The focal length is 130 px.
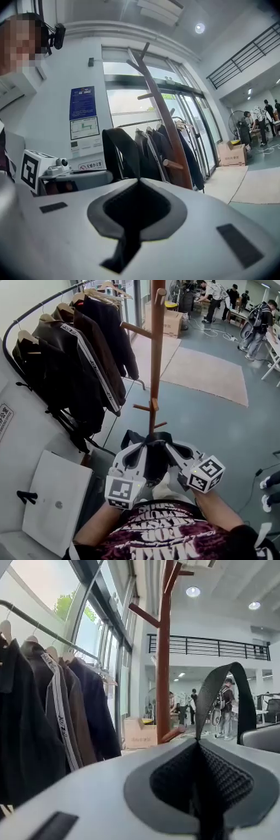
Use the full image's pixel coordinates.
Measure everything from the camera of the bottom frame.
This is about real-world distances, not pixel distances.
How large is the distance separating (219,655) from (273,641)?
3.58 m

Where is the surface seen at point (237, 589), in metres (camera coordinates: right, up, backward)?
(3.262, 4.222, -2.680)

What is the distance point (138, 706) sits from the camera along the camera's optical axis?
12.665ft

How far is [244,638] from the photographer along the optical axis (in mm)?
3916

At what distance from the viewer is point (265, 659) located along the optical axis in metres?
3.79

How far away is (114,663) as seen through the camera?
276.2cm

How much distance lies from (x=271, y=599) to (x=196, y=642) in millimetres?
4066

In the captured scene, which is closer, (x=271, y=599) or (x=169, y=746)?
(x=169, y=746)

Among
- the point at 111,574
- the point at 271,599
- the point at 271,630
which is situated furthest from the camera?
the point at 271,630

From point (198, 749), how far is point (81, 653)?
102.7 cm

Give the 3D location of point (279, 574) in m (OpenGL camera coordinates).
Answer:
(4.072, 4.181, -1.133)

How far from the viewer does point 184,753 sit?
89 mm

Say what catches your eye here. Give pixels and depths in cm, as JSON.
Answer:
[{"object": "rack pole", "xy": [163, 649], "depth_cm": 28.4}]

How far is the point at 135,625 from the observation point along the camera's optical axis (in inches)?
149.77

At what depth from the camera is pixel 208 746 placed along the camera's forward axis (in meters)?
0.09

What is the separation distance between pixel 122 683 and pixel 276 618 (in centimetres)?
779.2

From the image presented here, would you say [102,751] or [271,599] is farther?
[271,599]

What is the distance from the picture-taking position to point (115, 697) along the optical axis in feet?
9.44
